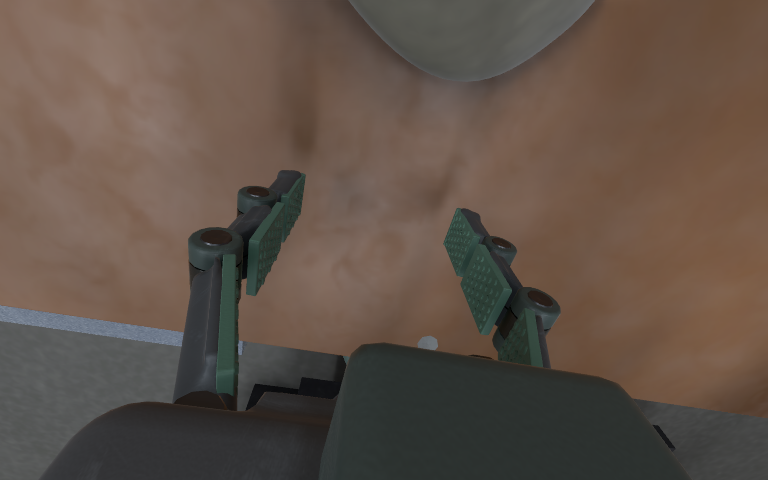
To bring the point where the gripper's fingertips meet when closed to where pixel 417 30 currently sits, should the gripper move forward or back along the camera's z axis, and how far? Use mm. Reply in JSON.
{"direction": "back", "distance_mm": 31}

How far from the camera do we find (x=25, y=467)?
1.91 metres

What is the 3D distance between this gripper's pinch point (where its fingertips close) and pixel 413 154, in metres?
0.06

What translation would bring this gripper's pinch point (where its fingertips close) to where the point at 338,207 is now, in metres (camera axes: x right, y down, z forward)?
(-0.028, -0.014, 0.052)

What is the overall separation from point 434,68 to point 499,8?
0.03 metres

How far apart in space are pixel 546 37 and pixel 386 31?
7.8 centimetres

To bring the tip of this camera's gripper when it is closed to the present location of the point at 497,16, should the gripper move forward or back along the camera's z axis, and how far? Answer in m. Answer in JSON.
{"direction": "back", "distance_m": 0.030}

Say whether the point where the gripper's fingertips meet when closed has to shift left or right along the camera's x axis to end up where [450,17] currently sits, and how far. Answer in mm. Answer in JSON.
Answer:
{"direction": "right", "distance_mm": 30}

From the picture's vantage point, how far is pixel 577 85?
190mm

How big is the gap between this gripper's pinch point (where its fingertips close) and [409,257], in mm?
79

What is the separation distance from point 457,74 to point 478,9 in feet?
0.09

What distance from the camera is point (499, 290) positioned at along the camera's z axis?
0.13 m

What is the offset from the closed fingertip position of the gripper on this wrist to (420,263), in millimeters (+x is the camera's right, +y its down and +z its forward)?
(30, 25, 76)

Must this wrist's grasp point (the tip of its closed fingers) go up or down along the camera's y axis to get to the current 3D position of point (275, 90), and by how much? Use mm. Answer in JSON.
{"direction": "up", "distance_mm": 76}

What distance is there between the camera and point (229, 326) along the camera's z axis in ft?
0.26

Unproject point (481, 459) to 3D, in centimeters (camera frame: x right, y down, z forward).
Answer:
(0.7, 1.7, 2.5)

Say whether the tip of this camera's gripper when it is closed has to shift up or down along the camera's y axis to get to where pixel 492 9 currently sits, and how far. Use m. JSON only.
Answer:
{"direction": "up", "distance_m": 0.089}

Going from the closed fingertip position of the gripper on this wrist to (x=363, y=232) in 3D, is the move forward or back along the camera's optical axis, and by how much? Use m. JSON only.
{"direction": "forward", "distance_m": 0.062}

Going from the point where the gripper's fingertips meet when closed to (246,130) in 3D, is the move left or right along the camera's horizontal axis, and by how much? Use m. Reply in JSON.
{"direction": "left", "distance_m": 0.079}

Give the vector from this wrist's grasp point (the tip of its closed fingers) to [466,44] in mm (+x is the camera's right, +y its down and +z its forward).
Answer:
(39, -79, -24)
